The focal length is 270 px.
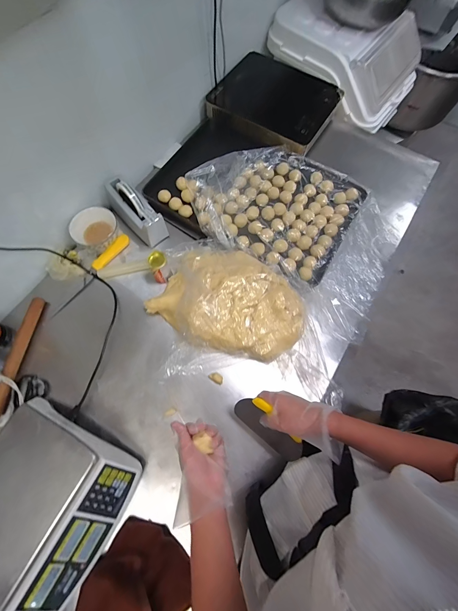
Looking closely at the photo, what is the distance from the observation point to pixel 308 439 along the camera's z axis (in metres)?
0.453

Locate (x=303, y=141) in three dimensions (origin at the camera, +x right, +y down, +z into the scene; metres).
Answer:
(0.248, -0.546, 0.890)

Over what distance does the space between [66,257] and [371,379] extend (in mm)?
1573

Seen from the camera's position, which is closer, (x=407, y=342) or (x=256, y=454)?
(x=256, y=454)

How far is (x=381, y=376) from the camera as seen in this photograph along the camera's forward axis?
1517mm

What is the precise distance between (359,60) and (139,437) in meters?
1.486

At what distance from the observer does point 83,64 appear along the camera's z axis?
62.1 centimetres

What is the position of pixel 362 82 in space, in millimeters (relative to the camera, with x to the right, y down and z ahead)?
(533, -893, 1068)

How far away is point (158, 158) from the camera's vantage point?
0.931 m

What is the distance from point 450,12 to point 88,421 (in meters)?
2.315

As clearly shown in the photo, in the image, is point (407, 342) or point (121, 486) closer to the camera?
point (121, 486)

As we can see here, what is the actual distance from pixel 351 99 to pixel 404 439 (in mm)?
1291

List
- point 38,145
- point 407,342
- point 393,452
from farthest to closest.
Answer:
1. point 407,342
2. point 38,145
3. point 393,452

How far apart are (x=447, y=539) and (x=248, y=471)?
18.33 inches

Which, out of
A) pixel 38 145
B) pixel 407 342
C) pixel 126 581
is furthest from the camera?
pixel 407 342

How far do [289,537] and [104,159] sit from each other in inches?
37.95

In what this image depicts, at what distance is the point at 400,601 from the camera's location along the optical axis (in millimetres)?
185

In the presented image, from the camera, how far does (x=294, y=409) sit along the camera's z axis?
48.7 cm

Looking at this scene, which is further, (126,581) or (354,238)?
(354,238)

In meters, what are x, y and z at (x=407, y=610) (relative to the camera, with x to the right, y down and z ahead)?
(0.121, 0.206, 0.180)

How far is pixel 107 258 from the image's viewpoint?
2.558 ft

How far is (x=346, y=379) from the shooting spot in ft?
4.908

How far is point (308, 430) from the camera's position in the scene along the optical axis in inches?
17.98
